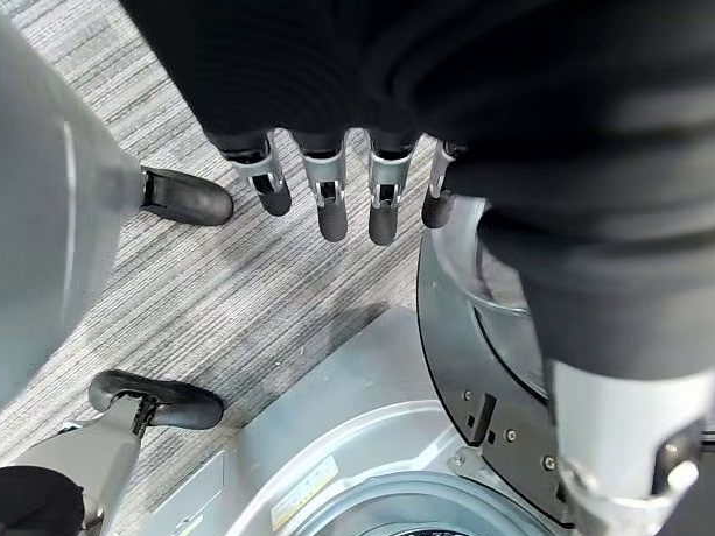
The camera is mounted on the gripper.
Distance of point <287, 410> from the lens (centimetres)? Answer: 54.9 centimetres.
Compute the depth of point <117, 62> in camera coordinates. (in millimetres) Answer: 527 millimetres.
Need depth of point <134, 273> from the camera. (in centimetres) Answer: 55.7 centimetres.
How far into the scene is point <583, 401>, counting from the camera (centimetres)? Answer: 6.7 centimetres.
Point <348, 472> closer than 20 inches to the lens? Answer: Yes.
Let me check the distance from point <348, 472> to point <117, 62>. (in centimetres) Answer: 61.3 centimetres.
